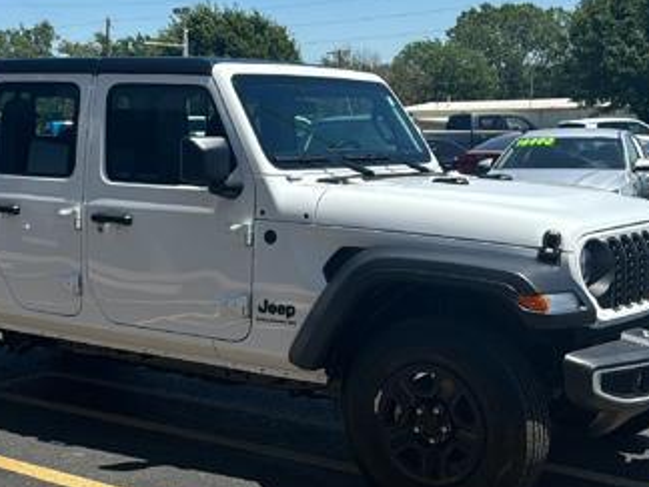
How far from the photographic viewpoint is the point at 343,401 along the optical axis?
4.92 m

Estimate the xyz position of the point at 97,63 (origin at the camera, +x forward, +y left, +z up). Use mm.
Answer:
(5852, 1189, 942)

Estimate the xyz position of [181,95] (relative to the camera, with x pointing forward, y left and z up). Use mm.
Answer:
(5506, 703, 725)

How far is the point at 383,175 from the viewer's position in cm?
551

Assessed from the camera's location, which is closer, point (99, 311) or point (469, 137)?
point (99, 311)

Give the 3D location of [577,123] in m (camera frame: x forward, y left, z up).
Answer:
(23.19, -5.05, 2.39)

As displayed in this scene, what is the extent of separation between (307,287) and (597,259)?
4.05ft

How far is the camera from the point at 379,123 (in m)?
6.03

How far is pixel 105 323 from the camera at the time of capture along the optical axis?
5.73 metres

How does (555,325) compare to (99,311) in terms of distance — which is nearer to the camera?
(555,325)

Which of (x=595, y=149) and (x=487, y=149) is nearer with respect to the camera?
(x=595, y=149)

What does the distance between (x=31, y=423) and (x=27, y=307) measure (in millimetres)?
786

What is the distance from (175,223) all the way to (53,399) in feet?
7.06

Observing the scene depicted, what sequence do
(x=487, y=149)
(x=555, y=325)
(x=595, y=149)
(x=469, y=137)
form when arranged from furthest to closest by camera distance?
1. (x=469, y=137)
2. (x=487, y=149)
3. (x=595, y=149)
4. (x=555, y=325)

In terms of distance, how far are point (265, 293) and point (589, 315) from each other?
1.47 metres

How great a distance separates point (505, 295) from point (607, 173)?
371 inches

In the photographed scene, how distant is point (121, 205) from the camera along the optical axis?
558 centimetres

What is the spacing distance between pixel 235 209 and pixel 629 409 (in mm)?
1931

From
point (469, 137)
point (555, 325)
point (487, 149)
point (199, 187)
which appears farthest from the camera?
point (469, 137)

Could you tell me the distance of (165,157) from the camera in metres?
5.53

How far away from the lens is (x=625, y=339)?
4.74 m

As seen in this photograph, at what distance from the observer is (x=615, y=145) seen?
1429cm

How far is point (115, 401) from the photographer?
6.94 metres
